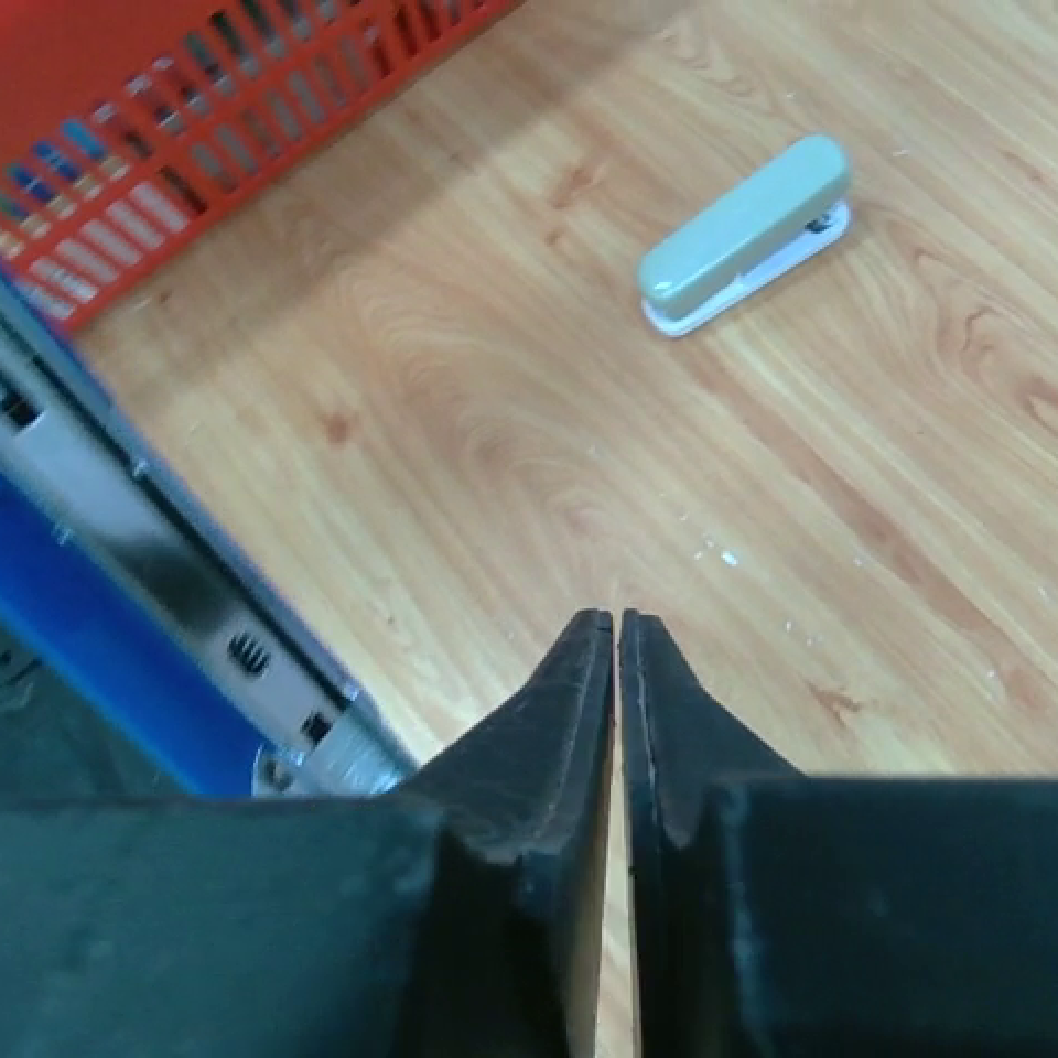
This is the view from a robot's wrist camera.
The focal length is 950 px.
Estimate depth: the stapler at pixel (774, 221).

40.4 cm

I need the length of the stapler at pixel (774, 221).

10.5 cm

